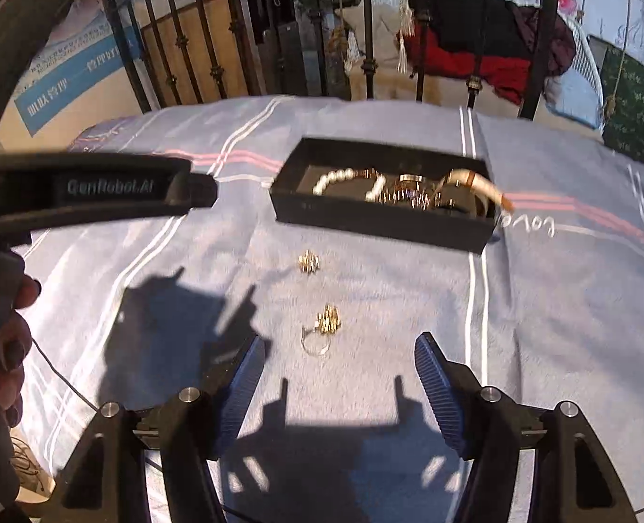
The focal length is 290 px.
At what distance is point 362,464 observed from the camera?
0.459 feet

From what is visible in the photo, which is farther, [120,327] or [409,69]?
[409,69]

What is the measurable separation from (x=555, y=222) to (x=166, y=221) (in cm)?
41.8

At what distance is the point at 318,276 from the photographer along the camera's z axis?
23.4 cm

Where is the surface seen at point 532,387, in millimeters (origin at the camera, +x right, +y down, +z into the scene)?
(141, 86, 145)

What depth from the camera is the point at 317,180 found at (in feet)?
1.012

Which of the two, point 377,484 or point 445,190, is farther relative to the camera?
point 445,190

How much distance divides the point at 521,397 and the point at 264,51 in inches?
48.54

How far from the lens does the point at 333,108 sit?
1.299ft

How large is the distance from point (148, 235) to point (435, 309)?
0.295m

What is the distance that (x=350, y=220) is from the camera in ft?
0.813

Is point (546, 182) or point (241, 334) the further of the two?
point (546, 182)

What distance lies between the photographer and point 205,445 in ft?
0.211

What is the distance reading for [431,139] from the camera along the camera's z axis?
33.4 cm

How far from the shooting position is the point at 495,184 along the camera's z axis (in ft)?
0.887

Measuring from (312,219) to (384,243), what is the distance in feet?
0.222

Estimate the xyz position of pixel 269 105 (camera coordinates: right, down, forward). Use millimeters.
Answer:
(-91, -262, 435)

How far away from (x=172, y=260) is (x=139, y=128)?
1.497 feet

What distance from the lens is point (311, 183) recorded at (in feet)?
1.009

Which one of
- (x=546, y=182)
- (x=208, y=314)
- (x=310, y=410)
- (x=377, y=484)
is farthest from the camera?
(x=546, y=182)

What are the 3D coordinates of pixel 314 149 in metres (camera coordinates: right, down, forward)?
(-0.010, -0.124, 0.305)

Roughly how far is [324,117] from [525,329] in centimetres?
36.2

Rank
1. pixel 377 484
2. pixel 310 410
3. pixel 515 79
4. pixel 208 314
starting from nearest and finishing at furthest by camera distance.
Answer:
1. pixel 377 484
2. pixel 310 410
3. pixel 208 314
4. pixel 515 79
